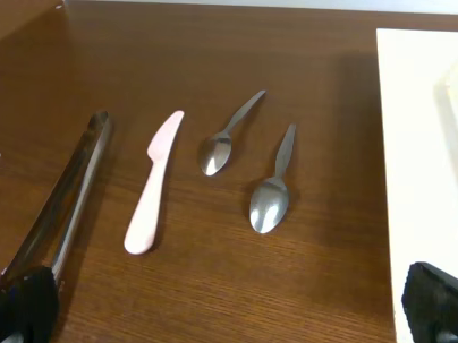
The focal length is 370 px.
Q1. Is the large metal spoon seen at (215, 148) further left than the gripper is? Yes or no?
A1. yes

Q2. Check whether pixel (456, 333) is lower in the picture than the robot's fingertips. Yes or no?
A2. yes

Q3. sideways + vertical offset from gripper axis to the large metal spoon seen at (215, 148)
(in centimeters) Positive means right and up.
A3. (-1.5, -6.6)

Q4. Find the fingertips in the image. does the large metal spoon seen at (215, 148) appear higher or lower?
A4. higher

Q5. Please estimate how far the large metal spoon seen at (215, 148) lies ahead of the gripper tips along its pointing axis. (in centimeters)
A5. 22.4

